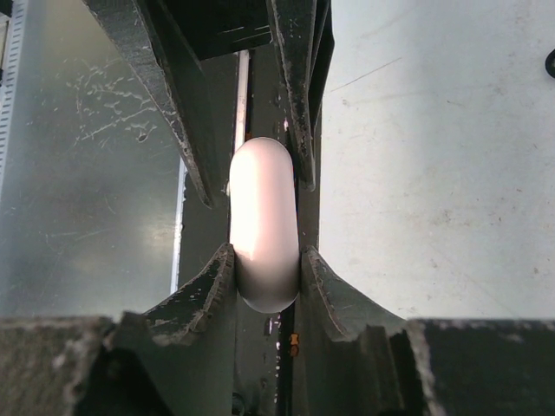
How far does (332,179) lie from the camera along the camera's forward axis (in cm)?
34.8

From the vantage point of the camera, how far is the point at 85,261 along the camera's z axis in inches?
17.95

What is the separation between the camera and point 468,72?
12.30 inches

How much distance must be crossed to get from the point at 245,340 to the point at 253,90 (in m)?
0.253

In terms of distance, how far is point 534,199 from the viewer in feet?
0.923

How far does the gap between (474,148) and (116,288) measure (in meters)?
0.394

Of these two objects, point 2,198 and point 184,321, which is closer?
point 184,321

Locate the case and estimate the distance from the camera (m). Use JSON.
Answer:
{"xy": [264, 225], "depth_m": 0.127}

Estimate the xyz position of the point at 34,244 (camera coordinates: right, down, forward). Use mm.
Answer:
(-332, 50, 500)

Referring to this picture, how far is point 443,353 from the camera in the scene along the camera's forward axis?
3.3 centimetres

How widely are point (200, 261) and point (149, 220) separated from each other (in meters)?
0.086

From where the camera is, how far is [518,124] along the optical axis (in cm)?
29.2

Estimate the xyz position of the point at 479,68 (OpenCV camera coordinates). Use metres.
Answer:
(0.167, -0.116, 0.310)

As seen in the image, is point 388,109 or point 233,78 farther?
point 233,78

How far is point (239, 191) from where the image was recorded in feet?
0.438

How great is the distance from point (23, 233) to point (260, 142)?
0.516 metres

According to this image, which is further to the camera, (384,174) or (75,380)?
(384,174)

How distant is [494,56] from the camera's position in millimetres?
306
